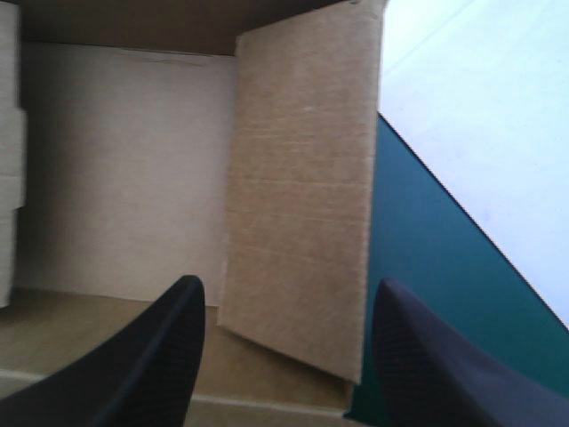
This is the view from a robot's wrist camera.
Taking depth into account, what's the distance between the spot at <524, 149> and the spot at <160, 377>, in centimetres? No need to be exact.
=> 29 cm
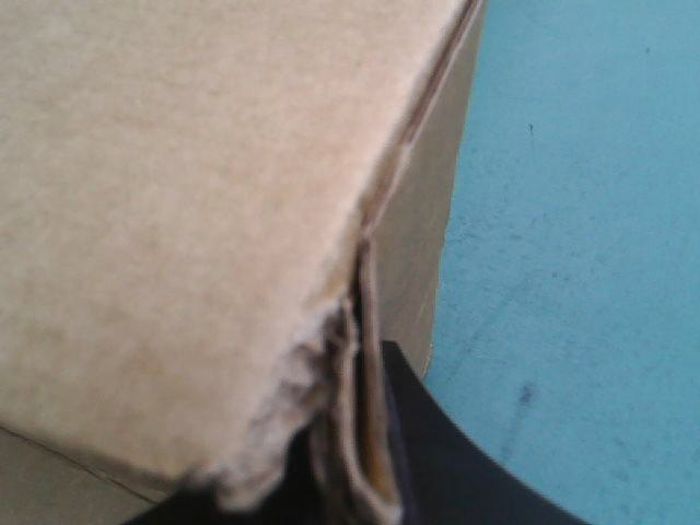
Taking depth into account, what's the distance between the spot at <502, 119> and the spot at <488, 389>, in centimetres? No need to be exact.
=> 15 cm
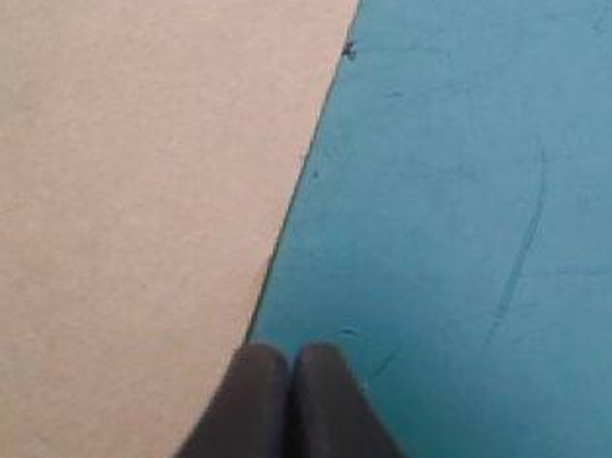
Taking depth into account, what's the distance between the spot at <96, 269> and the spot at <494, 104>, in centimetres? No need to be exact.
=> 10 cm
